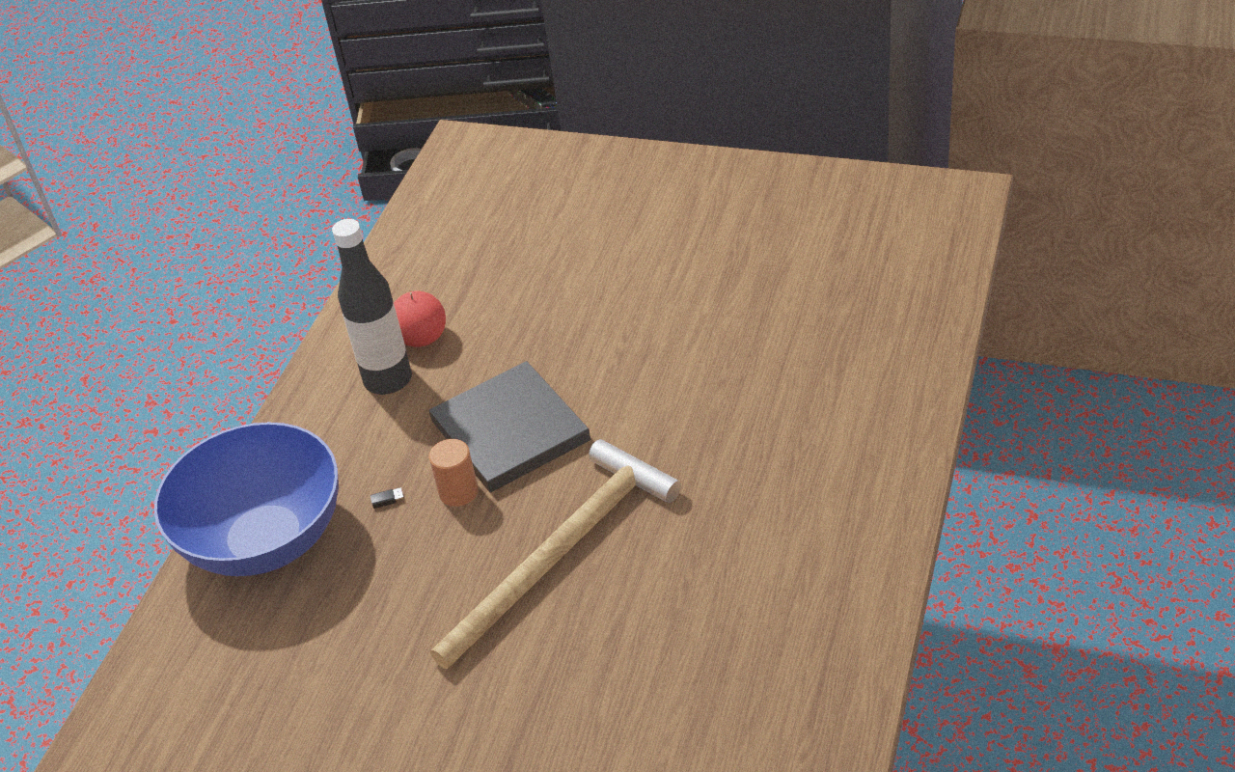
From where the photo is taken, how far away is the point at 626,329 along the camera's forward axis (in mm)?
1962

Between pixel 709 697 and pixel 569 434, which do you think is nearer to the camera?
pixel 709 697

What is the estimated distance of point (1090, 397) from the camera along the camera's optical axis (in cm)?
295.4

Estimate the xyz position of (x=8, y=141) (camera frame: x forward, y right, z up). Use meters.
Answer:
(3.922, -1.483, 0.595)

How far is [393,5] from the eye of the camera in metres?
3.39

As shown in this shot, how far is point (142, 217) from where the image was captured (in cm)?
364.4

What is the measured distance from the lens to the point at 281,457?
1812 millimetres

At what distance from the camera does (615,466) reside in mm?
1774

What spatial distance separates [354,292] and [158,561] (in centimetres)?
127.0

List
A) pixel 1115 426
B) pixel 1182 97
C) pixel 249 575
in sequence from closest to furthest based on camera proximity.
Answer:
1. pixel 249 575
2. pixel 1182 97
3. pixel 1115 426

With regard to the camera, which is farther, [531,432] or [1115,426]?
[1115,426]

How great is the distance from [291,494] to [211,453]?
9.9 cm

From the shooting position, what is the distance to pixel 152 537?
2939 millimetres

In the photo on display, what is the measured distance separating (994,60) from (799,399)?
100.8 cm

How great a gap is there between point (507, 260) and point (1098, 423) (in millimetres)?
1324

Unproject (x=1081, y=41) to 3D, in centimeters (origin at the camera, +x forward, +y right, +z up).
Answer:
(253.2, 72.8, 54.0)

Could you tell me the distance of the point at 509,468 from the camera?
1.79 m
